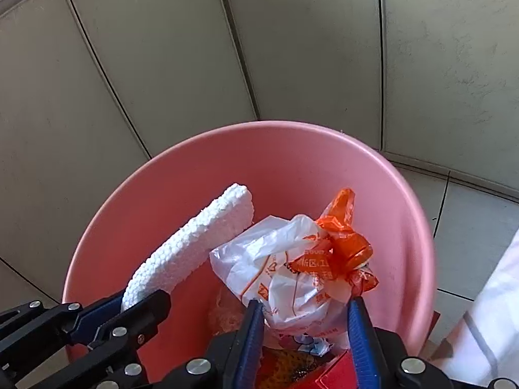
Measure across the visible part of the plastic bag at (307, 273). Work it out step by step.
Physical span ≈ 5.6 cm
Endpoints: (240, 298), (372, 250)
Span in the image = √((372 - 240)² + (298 - 250)²) = 140 px
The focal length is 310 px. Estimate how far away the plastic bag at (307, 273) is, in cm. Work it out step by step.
Depth = focal length · physical span / span in the image = 310 · 5.6 / 140 = 12.4 cm
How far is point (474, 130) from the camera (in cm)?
60.8
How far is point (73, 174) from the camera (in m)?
0.440
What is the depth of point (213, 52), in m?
0.650
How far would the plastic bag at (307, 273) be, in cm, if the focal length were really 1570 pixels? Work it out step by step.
Depth = focal length · physical span / span in the image = 1570 · 5.6 / 140 = 62.8 cm
